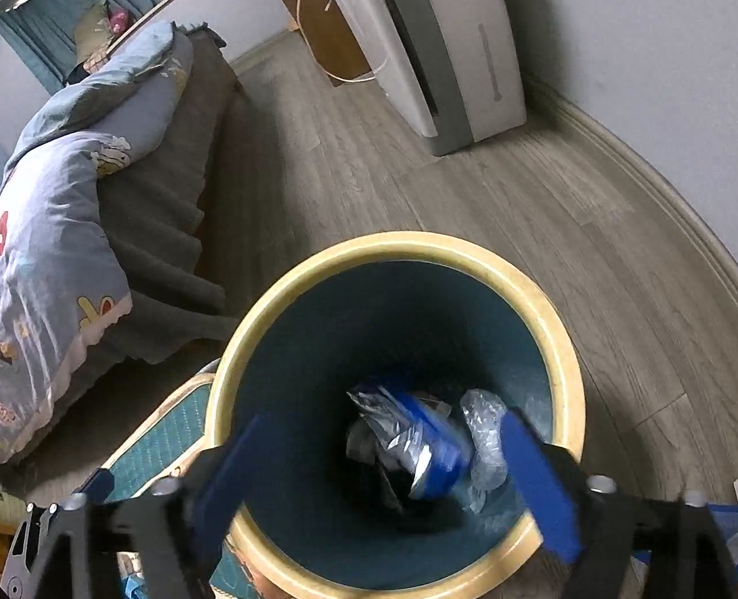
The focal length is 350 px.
> Which is nearer to the camera, would you say: pixel x=312, y=230 or pixel x=178, y=429?
Pixel x=178, y=429.
> camera to pixel x=169, y=494 distance pls
Report lengths in m.
0.065 m.
> How far off is pixel x=275, y=363 from whoever took this picture (m)?
0.288 m.
> camera to pixel x=398, y=364 distance pls
Report lengths in m.
0.381 m.
> closer one? pixel x=237, y=523 / pixel x=611, y=318
Pixel x=237, y=523.
> Pixel x=275, y=363 to pixel x=611, y=318, how far (m)?
0.426 m.
